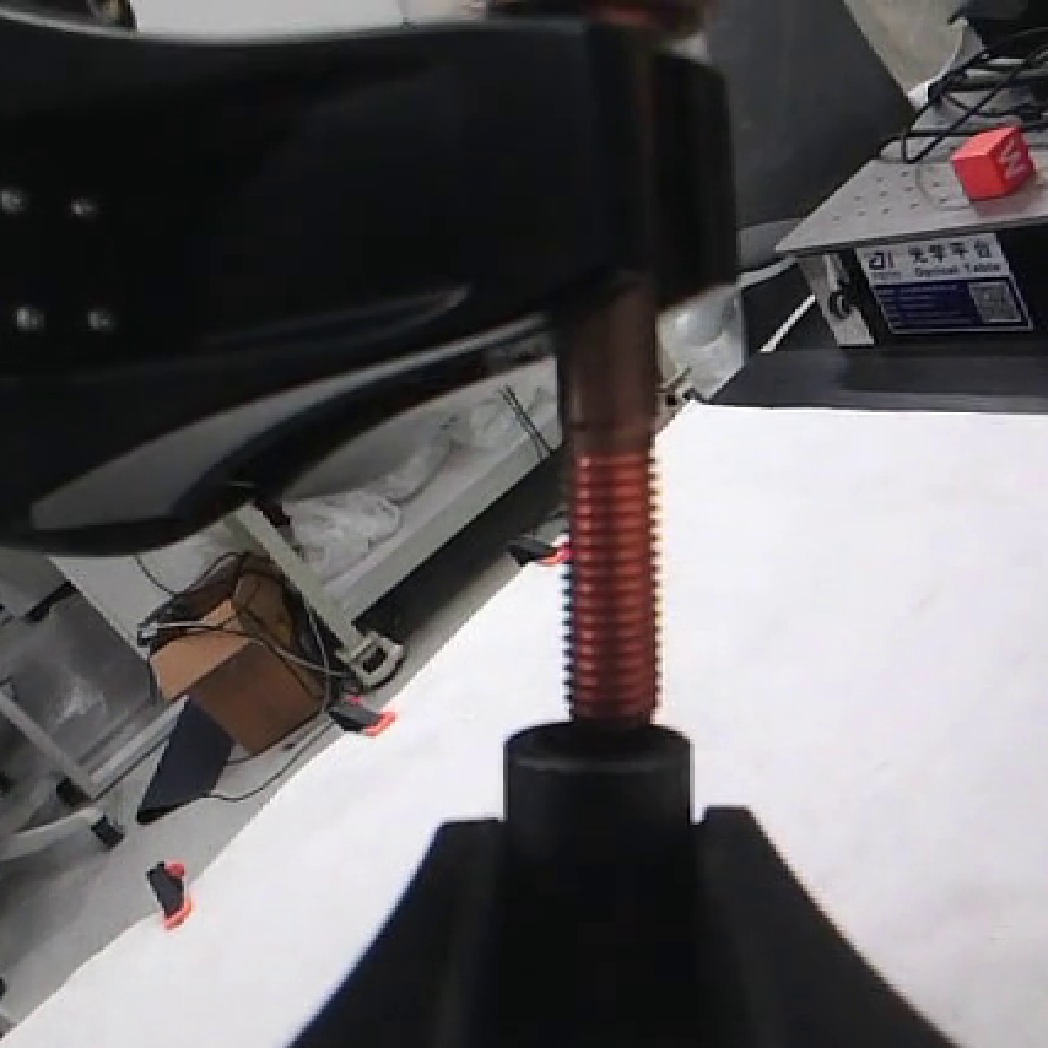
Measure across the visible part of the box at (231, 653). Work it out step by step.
Real size ~ 36.1 cm
Endpoints: (194, 592), (282, 737)
Size in the image = sqrt((282 - 194)**2 + (737 - 592)**2) = 170 px
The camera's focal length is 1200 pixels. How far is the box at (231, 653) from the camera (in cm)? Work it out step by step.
Depth = focal length * real size / size in the image = 1200 * 36.1 / 170 = 254.8 cm
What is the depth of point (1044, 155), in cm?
76.2
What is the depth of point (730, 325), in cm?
154.6
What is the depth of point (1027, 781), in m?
0.448
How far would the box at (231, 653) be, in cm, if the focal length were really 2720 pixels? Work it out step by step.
Depth = focal length * real size / size in the image = 2720 * 36.1 / 170 = 577.6 cm
